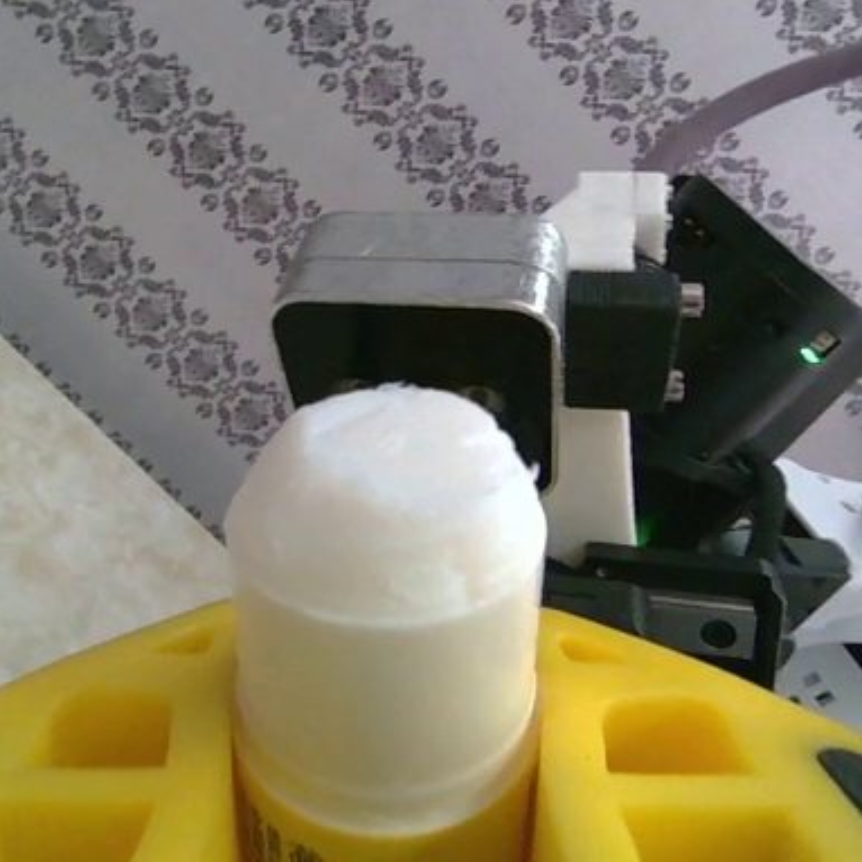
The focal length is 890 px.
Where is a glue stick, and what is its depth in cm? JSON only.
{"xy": [385, 530], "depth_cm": 5.6}
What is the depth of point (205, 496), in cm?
77.8
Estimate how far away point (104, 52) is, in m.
0.68
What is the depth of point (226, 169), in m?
0.70
